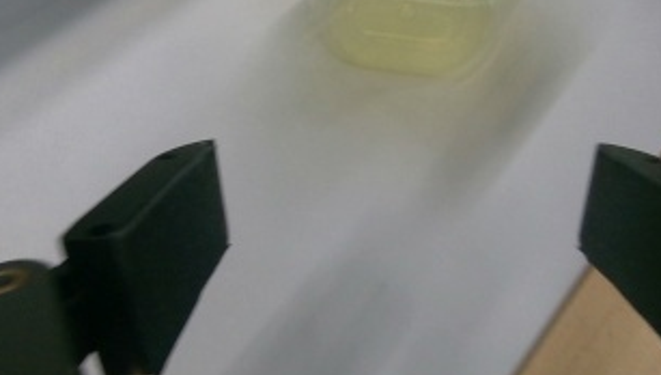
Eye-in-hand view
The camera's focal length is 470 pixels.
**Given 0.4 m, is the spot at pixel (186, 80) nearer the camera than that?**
yep

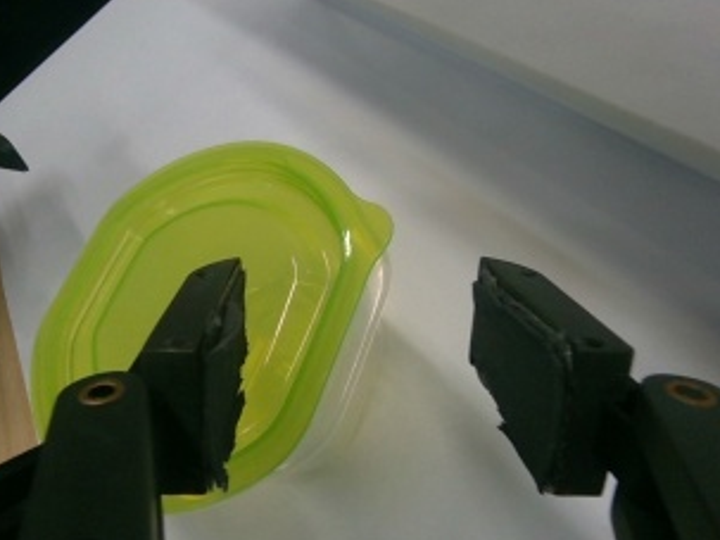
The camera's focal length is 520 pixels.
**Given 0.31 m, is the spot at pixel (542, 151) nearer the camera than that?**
yep

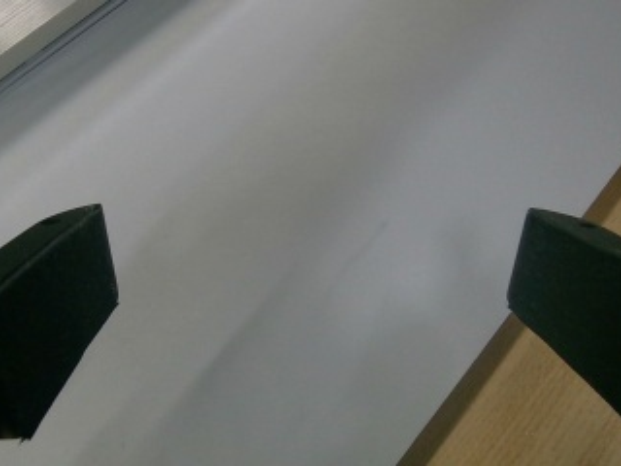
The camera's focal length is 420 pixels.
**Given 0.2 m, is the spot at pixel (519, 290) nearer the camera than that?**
yep

